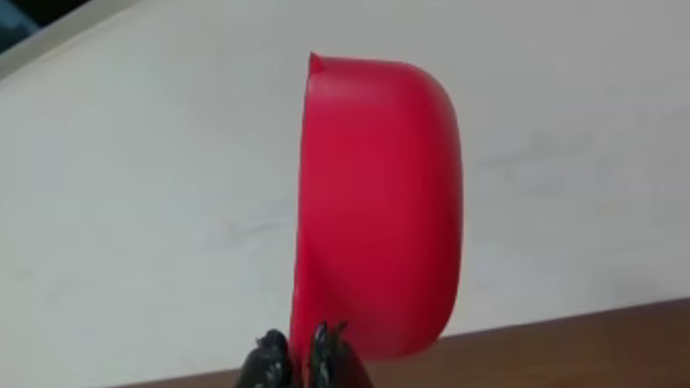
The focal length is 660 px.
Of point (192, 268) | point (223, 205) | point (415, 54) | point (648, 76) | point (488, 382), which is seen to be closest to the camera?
point (648, 76)

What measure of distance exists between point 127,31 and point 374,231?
0.48 m

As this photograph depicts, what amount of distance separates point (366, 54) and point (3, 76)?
0.36 meters

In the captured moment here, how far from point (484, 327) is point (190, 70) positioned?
31.9 cm

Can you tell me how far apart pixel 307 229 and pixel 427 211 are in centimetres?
1.9

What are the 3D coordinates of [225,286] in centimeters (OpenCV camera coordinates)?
(-11.4, 8.8, 62.6)

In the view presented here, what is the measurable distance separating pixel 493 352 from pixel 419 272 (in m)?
0.46

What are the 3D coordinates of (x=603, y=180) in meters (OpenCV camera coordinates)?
(0.177, -0.010, 0.472)

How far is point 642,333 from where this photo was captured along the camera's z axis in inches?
19.05

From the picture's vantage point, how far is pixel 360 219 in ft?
0.34

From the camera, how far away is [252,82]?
1.690 ft

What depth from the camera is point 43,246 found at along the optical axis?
68.0 centimetres

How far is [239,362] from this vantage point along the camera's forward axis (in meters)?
0.67

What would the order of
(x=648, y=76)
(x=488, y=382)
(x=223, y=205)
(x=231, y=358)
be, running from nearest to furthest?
1. (x=648, y=76)
2. (x=488, y=382)
3. (x=223, y=205)
4. (x=231, y=358)

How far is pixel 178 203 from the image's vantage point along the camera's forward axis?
0.60 metres

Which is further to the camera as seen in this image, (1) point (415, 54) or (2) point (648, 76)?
(1) point (415, 54)

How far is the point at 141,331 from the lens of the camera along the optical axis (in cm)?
69.3

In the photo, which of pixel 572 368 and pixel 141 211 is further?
pixel 141 211

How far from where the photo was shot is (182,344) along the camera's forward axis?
68.2 centimetres

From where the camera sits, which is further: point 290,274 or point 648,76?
point 290,274

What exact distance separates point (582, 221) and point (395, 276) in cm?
41.7

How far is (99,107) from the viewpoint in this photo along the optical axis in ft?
1.88

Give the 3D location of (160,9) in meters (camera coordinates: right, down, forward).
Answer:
(-0.146, -0.146, 0.508)
